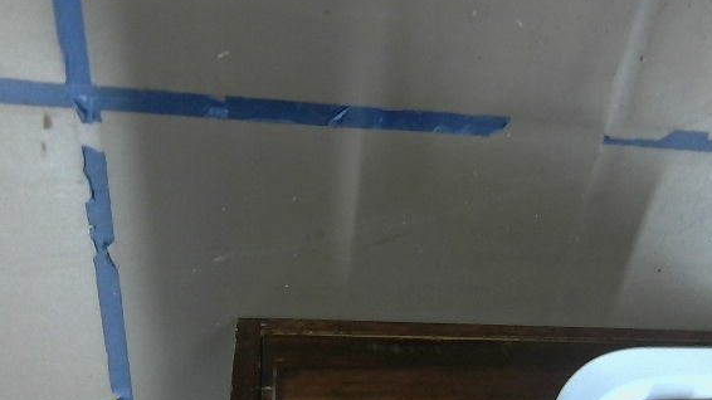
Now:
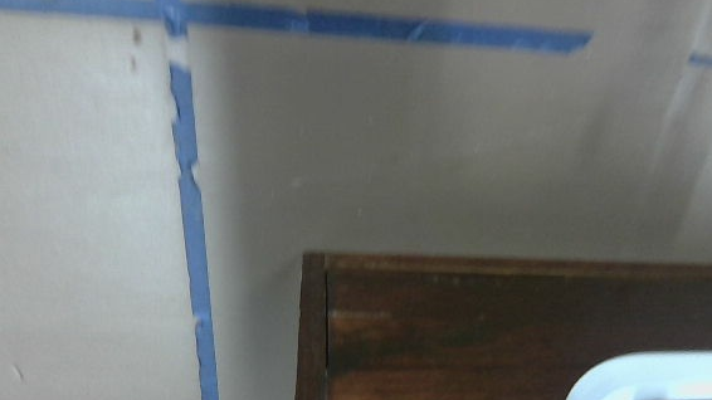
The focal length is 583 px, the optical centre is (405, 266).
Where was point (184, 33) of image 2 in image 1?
[97, 119]
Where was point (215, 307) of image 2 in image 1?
[137, 384]
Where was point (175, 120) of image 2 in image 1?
[89, 200]
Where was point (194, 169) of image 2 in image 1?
[110, 248]
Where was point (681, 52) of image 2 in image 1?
[595, 134]
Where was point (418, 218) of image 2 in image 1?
[345, 291]
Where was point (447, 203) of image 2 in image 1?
[374, 276]
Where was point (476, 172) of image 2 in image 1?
[402, 247]
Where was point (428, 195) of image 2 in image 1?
[355, 269]
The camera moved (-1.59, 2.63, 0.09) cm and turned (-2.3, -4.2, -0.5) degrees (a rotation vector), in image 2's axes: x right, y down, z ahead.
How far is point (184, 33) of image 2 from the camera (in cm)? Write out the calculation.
Match in image 1: (97, 119)
Lens distortion: small
With the camera's turn undone = (97, 119) rotated by (2.3, 4.2, 0.5) degrees = (148, 97)
Shift in y = 97 - 33 = 64 px
Pixels from centre = 97 - 266 = -169 px
Depth = (focal length × move down - pixels from centre × move ahead) / shift = (583 × 2.63 - (-169) × 0.09) / 64 = (1533.29 - (-15.21)) / 64 = 1548.5 / 64 = 24.2 cm
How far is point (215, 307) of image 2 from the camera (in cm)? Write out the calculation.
Match in image 1: (137, 384)
Lens distortion: small
With the camera's turn undone = (137, 384) rotated by (2.3, 4.2, 0.5) degrees = (188, 355)
Shift in y = 355 - 307 = 48 px
Pixels from centre = 355 - 266 = 89 px
Depth = (focal length × move down - pixels from centre × move ahead) / shift = (583 × 2.63 - 89 × 0.09) / 48 = (1533.29 - 8.01) / 48 = 1525.28 / 48 = 31.8 cm
